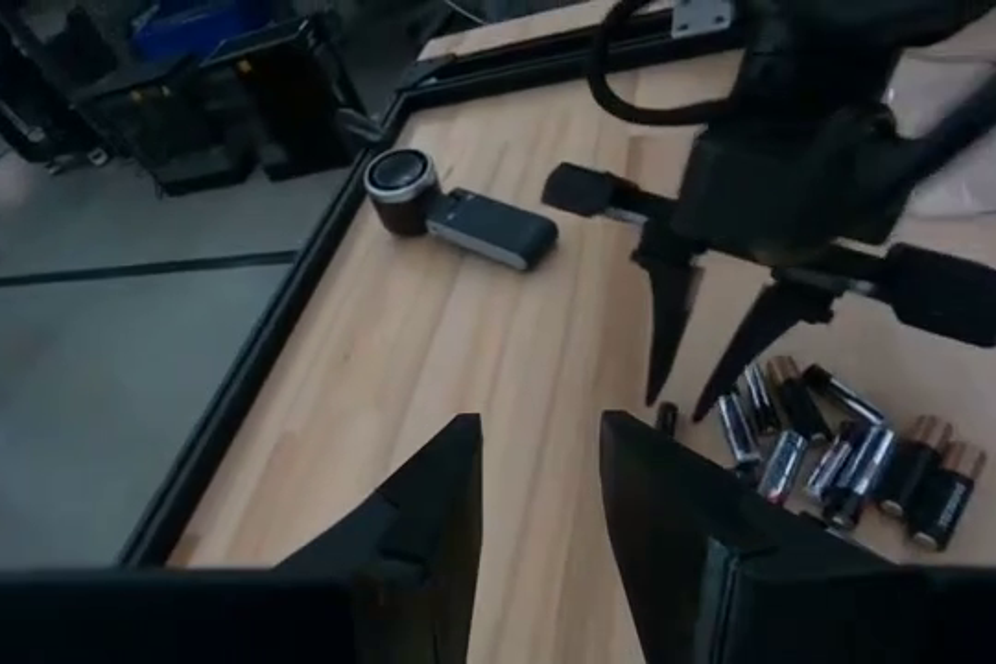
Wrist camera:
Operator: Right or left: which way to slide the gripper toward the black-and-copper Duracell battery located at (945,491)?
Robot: right
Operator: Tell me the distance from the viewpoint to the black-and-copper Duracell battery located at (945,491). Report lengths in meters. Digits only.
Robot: 0.243
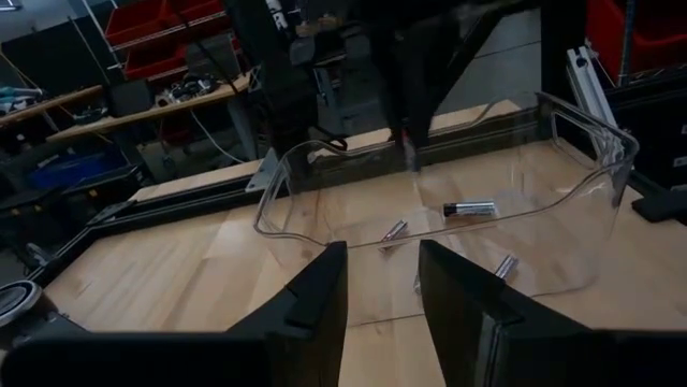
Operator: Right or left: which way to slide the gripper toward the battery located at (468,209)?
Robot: right
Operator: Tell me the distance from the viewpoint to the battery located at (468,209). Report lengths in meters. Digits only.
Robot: 0.352
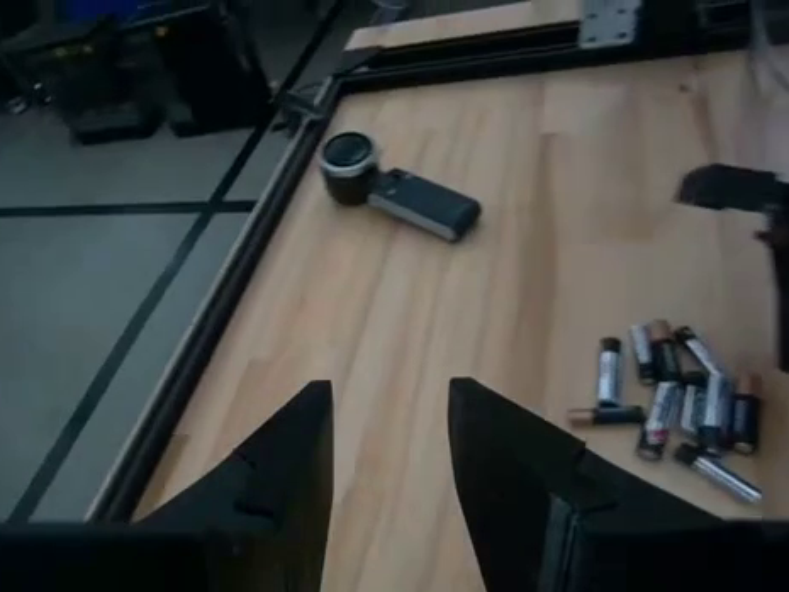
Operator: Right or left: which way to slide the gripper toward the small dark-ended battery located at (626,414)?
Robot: right
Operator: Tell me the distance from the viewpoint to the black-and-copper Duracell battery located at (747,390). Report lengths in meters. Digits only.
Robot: 0.330
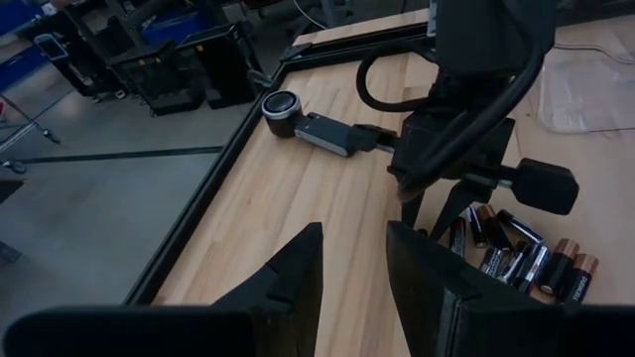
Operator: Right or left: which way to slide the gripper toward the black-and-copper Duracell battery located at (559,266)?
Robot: right
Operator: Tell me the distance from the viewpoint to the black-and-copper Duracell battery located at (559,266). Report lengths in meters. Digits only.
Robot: 0.248
